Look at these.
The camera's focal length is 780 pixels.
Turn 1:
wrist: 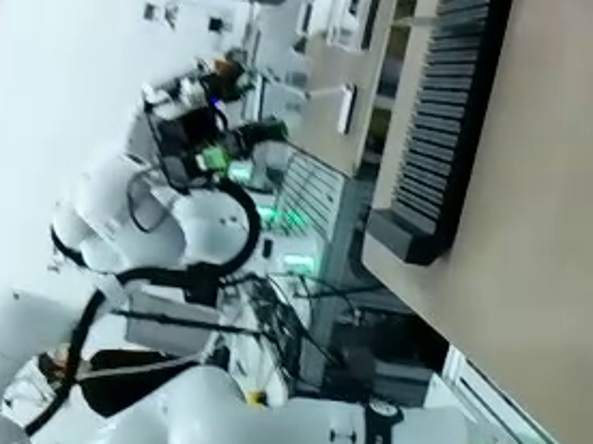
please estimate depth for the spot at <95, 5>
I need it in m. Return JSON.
{"value_m": 5.03}

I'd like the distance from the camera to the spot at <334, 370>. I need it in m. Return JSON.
{"value_m": 2.14}

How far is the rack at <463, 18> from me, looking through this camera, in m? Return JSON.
{"value_m": 0.85}

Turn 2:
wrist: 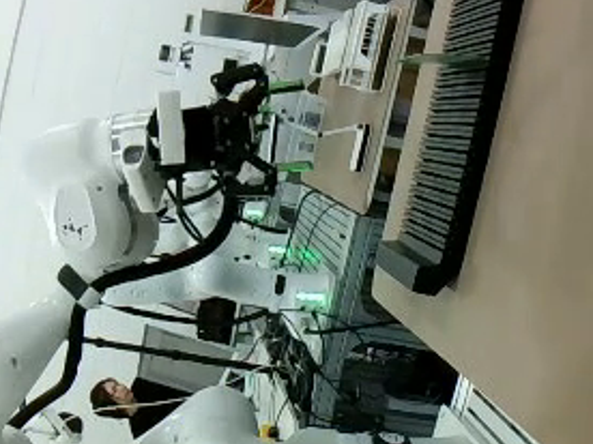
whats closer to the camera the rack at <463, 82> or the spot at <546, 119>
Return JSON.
{"value": "spot at <546, 119>"}

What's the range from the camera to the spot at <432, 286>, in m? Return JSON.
{"value_m": 0.83}

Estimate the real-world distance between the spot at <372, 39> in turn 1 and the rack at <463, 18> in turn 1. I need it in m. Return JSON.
{"value_m": 1.16}

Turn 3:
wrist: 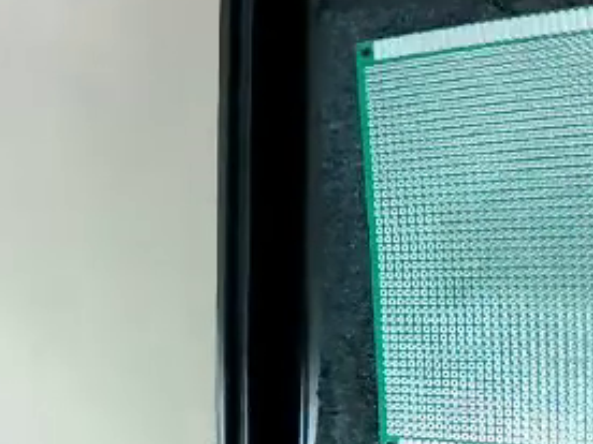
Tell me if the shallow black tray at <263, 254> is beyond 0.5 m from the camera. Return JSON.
{"value": false}

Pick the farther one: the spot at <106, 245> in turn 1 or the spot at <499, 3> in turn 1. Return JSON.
{"value": "spot at <106, 245> in turn 1"}

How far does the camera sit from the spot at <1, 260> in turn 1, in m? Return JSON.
{"value_m": 5.19}

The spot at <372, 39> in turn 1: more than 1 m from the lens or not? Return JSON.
{"value": true}

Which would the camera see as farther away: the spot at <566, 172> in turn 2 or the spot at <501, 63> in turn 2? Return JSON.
{"value": "spot at <501, 63> in turn 2"}

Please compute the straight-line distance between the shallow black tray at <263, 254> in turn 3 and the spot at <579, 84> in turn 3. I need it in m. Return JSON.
{"value_m": 0.10}

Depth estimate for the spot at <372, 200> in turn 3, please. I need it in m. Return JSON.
{"value_m": 0.22}

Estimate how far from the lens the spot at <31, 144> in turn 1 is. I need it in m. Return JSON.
{"value_m": 5.11}

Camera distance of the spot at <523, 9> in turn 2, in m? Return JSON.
{"value_m": 0.80}

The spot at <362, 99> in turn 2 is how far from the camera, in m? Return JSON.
{"value_m": 2.19}

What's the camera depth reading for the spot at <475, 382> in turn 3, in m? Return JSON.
{"value_m": 0.21}

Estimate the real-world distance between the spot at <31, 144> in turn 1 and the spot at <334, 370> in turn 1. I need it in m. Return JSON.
{"value_m": 3.67}

